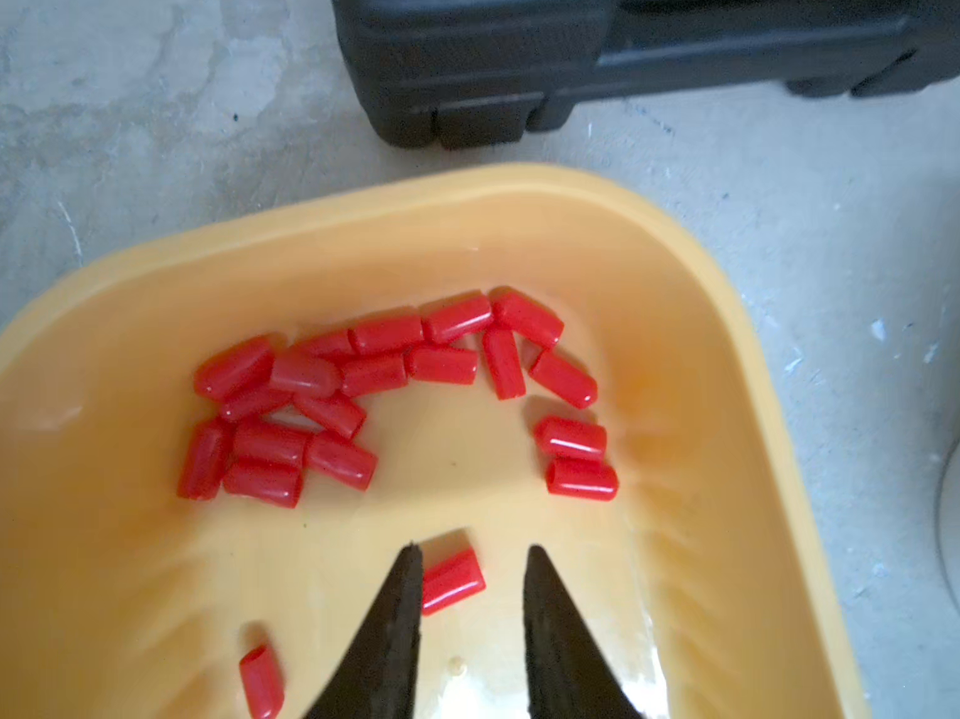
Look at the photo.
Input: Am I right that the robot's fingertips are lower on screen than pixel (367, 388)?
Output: Yes
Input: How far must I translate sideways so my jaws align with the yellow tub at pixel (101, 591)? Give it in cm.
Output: Left 9 cm
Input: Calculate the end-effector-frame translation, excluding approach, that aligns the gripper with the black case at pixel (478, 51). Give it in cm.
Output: Right 0 cm and up 10 cm
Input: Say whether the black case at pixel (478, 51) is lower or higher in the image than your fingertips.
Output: Higher
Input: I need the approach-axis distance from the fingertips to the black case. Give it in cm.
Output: 7 cm
